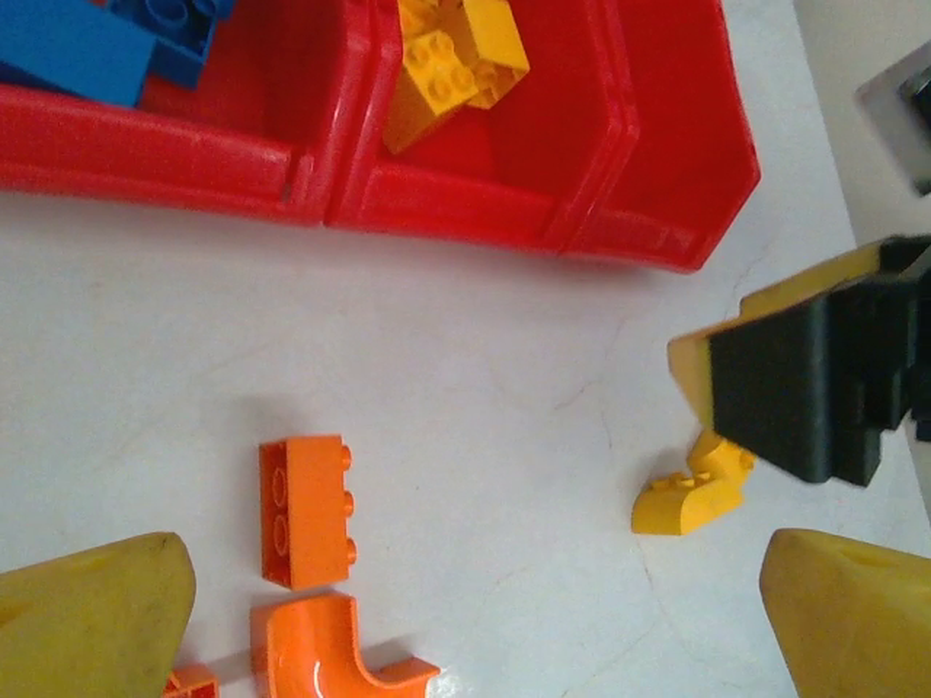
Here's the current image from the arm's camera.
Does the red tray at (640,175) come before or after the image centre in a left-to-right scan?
after

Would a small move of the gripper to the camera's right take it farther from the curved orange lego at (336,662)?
yes

